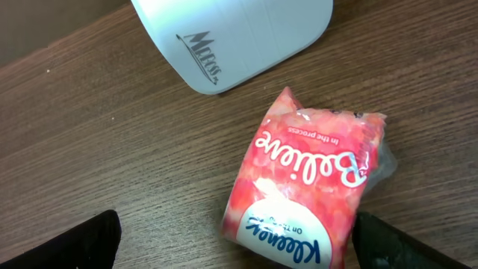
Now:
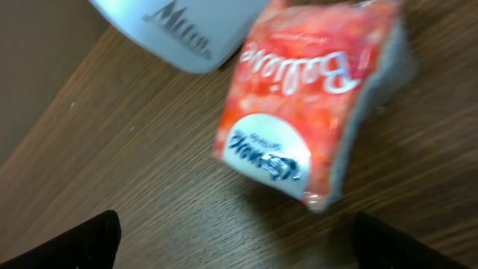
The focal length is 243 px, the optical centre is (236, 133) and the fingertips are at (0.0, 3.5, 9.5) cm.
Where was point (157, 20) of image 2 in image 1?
[187, 41]
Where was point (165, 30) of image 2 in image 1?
[191, 50]
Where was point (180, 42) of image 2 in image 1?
[198, 63]
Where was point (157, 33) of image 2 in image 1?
[182, 51]
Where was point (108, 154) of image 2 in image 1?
[77, 134]
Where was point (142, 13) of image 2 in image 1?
[176, 31]
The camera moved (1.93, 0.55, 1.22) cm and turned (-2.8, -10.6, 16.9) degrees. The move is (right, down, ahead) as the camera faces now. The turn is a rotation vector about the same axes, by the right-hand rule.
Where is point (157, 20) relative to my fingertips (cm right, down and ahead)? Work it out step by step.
In image 1: (187, 41)
Lens distortion: small
Corrected for the turn = (187, 41) rotated by (2.8, 10.6, -16.9) degrees = (206, 42)
Disparity in x = 206 - 157 = 49 px
Pixels from centre = 206 - 236 = -30 px
Depth = (focal length * move right - pixels from centre * move ahead) / disparity = (243 * 1.93 - (-30) * 1.22) / 49 = (468.99 - (-36.6)) / 49 = 505.59 / 49 = 10.3 cm
Right of the camera = (x - centre x) * depth / focal length = (157 - 236) * 10.3 / 243 = -3.3 cm
Down from the camera = (y - centre y) * depth / focal length = (20 - 133) * 10.3 / 243 = -4.8 cm
From the fingertips = (right, down, depth) - fingertips = (-3.3, -4.8, 10.3) - (0.0, 3.5, 9.5) = (-3.3, -8.3, 0.8) cm
Would the fingertips close on that exact spot? no
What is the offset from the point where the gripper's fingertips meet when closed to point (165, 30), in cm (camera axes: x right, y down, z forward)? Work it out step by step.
In image 1: (191, 50)
Lens distortion: small
Corrected for the turn = (191, 50) rotated by (2.8, 10.6, -16.9) degrees = (212, 49)
Disparity in x = 212 - 165 = 47 px
Pixels from centre = 212 - 236 = -24 px
Depth = (focal length * move right - pixels from centre * move ahead) / disparity = (243 * 1.93 - (-24) * 1.22) / 47 = (468.99 - (-29.28)) / 47 = 498.27 / 47 = 10.6 cm
Right of the camera = (x - centre x) * depth / focal length = (165 - 236) * 10.6 / 243 = -3.1 cm
Down from the camera = (y - centre y) * depth / focal length = (30 - 133) * 10.6 / 243 = -4.5 cm
From the fingertips = (right, down, depth) - fingertips = (-3.1, -4.5, 10.6) - (0.0, 3.5, 9.5) = (-3.1, -8.0, 1.1) cm
Would the fingertips close on that exact spot? no
